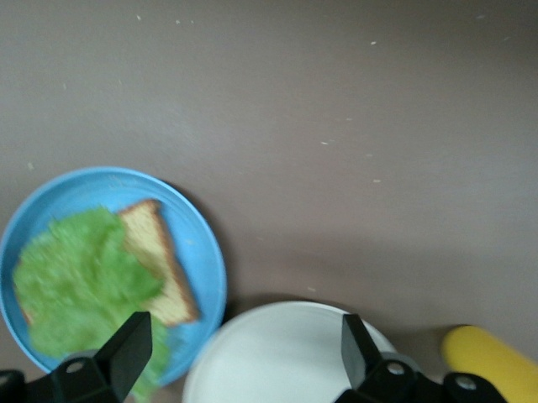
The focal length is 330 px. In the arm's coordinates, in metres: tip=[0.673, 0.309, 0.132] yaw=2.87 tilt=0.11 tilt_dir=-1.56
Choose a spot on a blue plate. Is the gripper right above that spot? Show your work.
Blue plate: pixel (113, 188)
Spot straight below the gripper: (262, 266)
Error right in the picture ≈ -0.132 m
Error up in the picture ≈ 0.073 m
Picture right, in the arm's axes = (cos(yaw), sin(yaw)) = (cos(2.87), sin(2.87)) = (-0.963, 0.268)
Picture up, in the arm's axes = (-sin(yaw), cos(yaw)) = (-0.268, -0.963)
Move = error right × picture right + error up × picture up = -0.132 × (-0.963, 0.268) + 0.073 × (-0.268, -0.963) = (0.108, -0.106) m
Target = tip + move = (0.673, 0.309) + (0.108, -0.106) = (0.781, 0.203) m
Length of the move = √(0.108² + (-0.106)²) = 0.151 m
Lined up (within 0.02 m)? 0.151 ≥ 0.02, so no
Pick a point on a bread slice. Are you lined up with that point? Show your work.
Bread slice: pixel (148, 239)
Spot straight below the gripper: (262, 266)
Error right in the picture ≈ -0.095 m
Error up in the picture ≈ 0.029 m
Picture right, in the arm's axes = (cos(yaw), sin(yaw)) = (cos(2.87), sin(2.87)) = (-0.963, 0.268)
Picture up, in the arm's axes = (-sin(yaw), cos(yaw)) = (-0.268, -0.963)
Move = error right × picture right + error up × picture up = -0.095 × (-0.963, 0.268) + 0.029 × (-0.268, -0.963) = (0.084, -0.053) m
Target = tip + move = (0.673, 0.309) + (0.084, -0.053) = (0.757, 0.256) m
Length of the move = √(0.084² + (-0.053)²) = 0.099 m
Lined up (within 0.02 m)? 0.099 ≥ 0.02, so no
